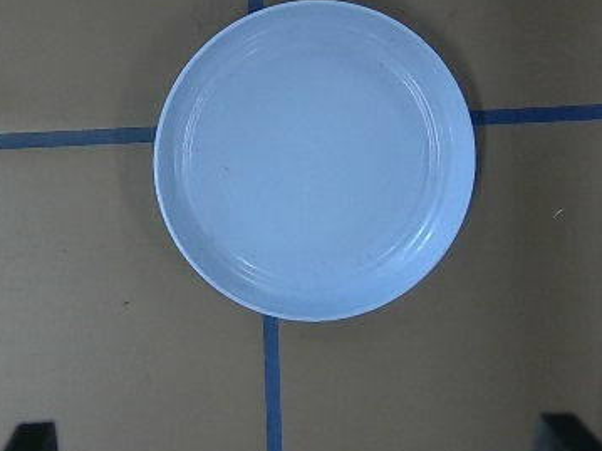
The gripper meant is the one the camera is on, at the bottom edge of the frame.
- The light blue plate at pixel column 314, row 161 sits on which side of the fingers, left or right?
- Easy: right.
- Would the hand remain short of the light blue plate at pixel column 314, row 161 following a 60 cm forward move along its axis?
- No.
